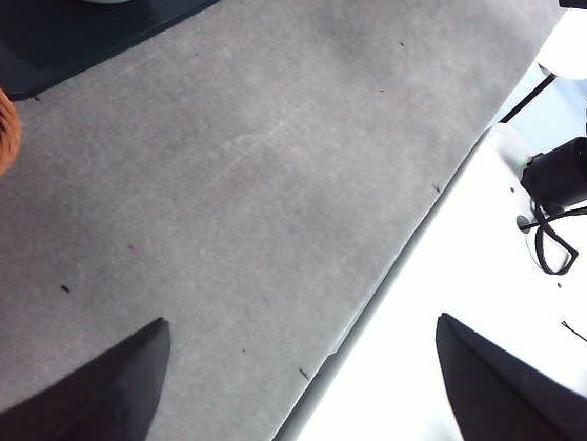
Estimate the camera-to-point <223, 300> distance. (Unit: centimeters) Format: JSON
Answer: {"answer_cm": 31.5}
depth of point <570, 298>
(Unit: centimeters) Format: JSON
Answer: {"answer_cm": 47.8}
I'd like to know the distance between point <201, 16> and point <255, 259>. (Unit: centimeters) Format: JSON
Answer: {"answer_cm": 20.2}
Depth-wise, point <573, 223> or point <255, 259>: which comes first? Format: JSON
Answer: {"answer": "point <255, 259>"}
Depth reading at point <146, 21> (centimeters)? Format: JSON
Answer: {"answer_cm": 35.2}
